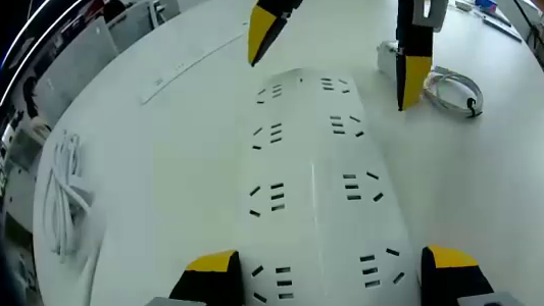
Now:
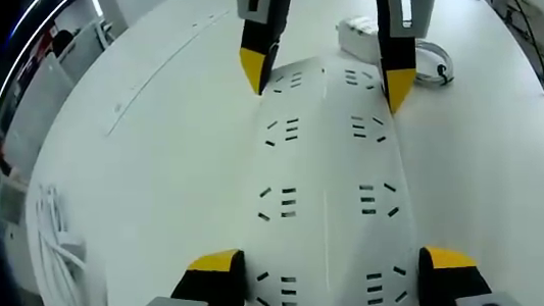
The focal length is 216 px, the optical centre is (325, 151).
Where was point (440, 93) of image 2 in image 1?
[467, 125]
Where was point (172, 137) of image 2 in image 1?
[204, 118]
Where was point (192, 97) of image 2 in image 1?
[230, 87]
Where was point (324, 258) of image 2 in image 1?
[317, 251]
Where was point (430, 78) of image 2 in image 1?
[458, 108]
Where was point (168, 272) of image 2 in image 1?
[165, 238]
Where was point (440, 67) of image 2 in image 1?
[470, 100]
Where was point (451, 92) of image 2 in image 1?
[478, 126]
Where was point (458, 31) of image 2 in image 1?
[495, 69]
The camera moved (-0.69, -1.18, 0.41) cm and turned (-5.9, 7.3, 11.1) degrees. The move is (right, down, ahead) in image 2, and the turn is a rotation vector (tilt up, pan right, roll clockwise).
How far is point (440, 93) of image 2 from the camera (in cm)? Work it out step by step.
In image 1: (467, 125)
Lens distortion: too large to triangulate
Depth by eye ≈ 18.8 cm
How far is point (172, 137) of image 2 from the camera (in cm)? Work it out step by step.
In image 1: (204, 118)
Lens distortion: too large to triangulate
Depth by eye ≈ 16.6 cm
